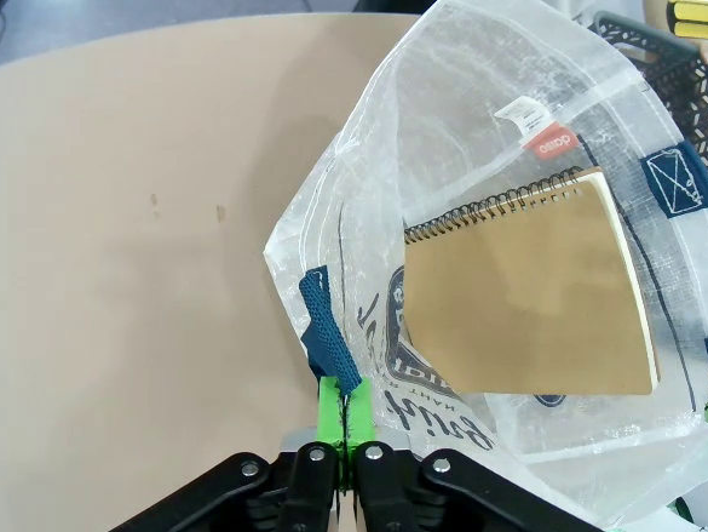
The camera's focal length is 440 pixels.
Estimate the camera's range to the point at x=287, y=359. That's 14.2 inches.
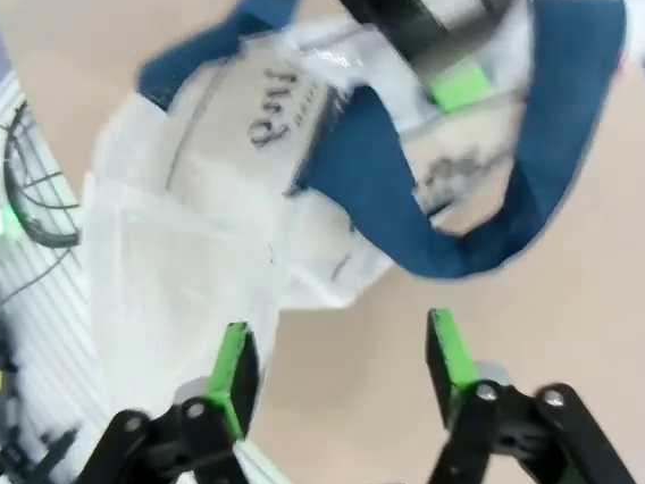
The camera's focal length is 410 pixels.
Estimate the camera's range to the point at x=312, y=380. That's 16.0 inches.
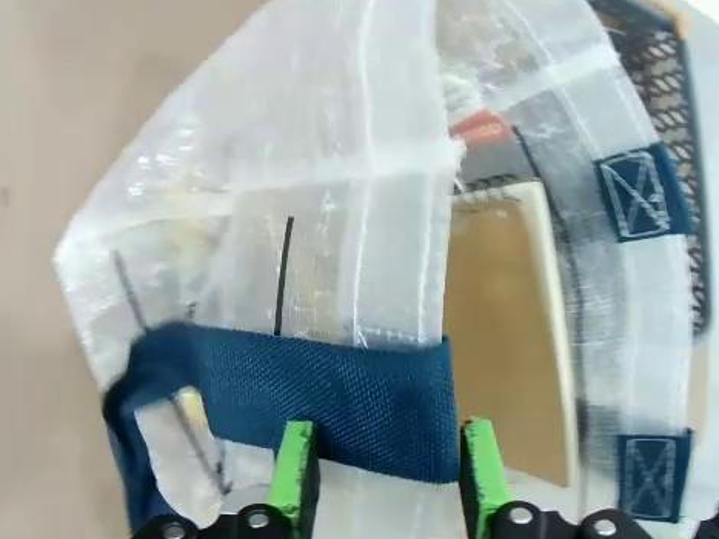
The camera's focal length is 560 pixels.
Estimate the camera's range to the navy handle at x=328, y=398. That's 5.5 inches.
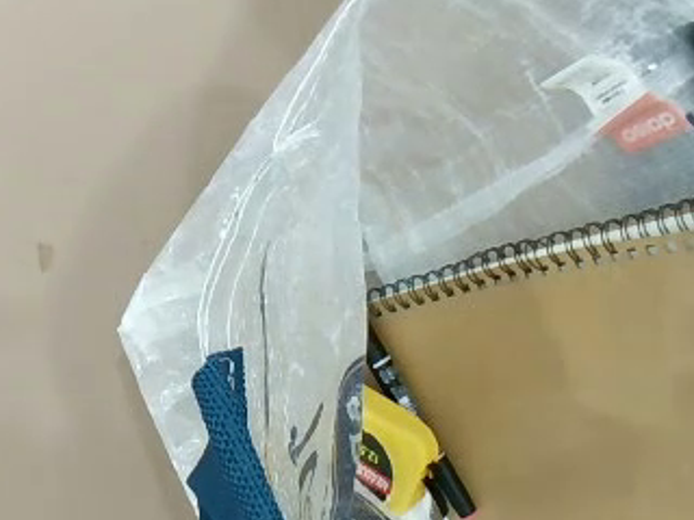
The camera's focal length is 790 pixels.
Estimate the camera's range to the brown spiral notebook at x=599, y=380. That's 11.1 inches.
